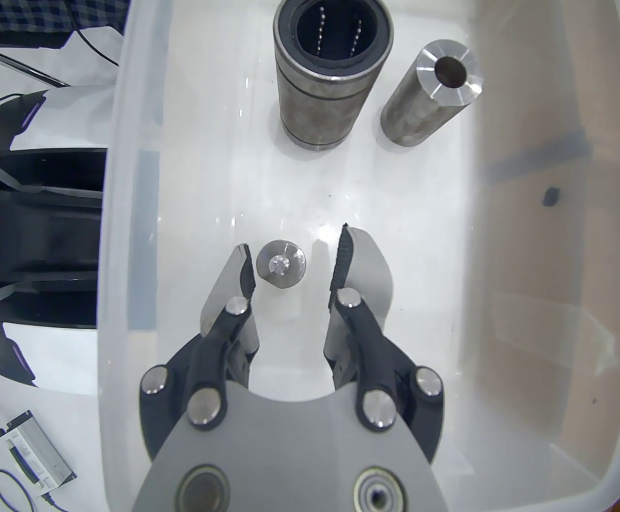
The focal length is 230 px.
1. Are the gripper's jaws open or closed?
The gripper's jaws are open.
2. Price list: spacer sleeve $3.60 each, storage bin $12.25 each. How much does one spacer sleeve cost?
One spacer sleeve costs $3.60.
3. ok so the bore seen at 431,94 and the surface at 338,239, which one is further away from the camera in this shot
the surface at 338,239
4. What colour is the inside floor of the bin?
The floor of the bin is white.
5. distance from camera to the dark linear bearing seen at 331,72?
9.2 cm
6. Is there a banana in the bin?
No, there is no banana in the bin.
7. How far from the camera would you say the surface at 290,356 is?
16.6 cm
8. What's the extra depth of the surface at 87,157 beyond the surface at 307,383?
23.1 cm
